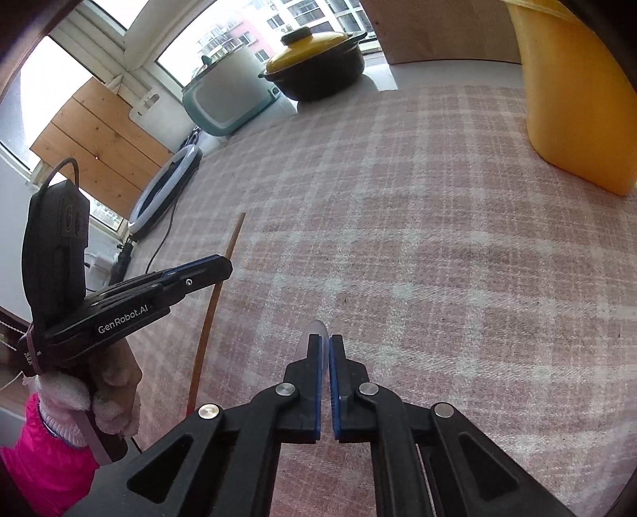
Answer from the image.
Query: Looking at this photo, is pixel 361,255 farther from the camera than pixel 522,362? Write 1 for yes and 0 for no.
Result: 1
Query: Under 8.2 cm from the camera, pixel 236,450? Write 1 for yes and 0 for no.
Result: 1
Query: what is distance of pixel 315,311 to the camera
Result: about 15.7 cm
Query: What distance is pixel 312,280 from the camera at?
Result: about 16.8 cm
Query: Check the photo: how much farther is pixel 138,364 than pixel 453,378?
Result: about 14.2 cm
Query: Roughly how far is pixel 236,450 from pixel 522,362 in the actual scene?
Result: about 13.0 cm
